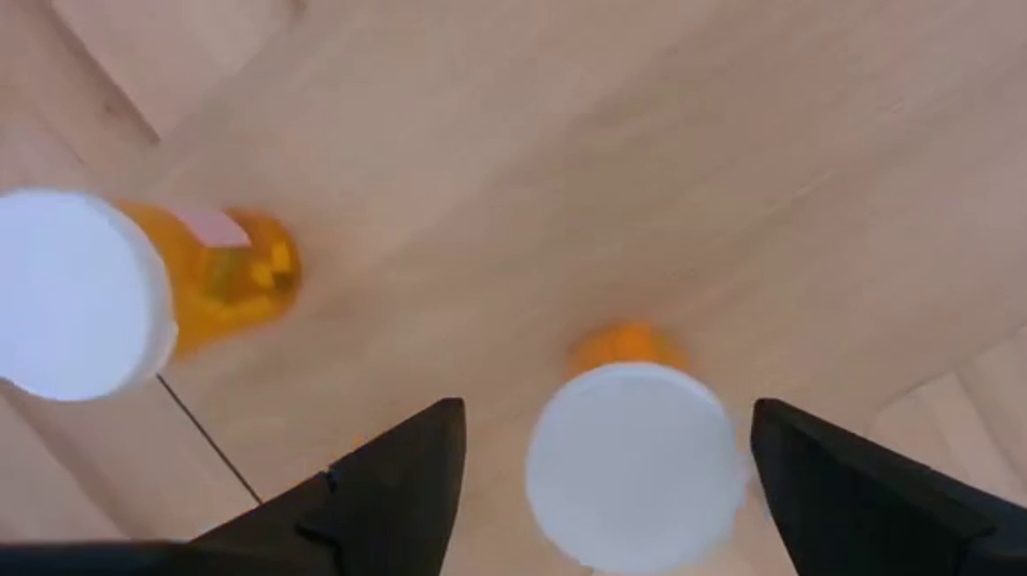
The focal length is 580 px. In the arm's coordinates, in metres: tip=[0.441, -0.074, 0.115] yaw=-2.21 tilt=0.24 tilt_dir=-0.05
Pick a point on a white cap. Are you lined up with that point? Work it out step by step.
White cap: at (89, 325)
Going straight down, the gripper lands at: (618, 412)
Offset right in the image: about -0.111 m
Offset up in the image: about 0.015 m
Image right, in the arm's axes = (cos(yaw), sin(yaw)) = (cos(-2.21), sin(-2.21)) = (-0.597, -0.803)
Image up, in the arm's axes = (-sin(yaw), cos(yaw)) = (0.803, -0.597)
Move = offset right * image right + offset up * image up = -0.111 * (-0.597, -0.803) + 0.015 * (0.803, -0.597) = (0.078, 0.080) m
New position = tip + move = (0.441, -0.074) + (0.078, 0.080) = (0.519, 0.006) m
Distance to move = sqrt(0.078^2 + 0.080^2) = 0.112 m
Lined up (within 0.02 m)? 0.112 >= 0.02, so no
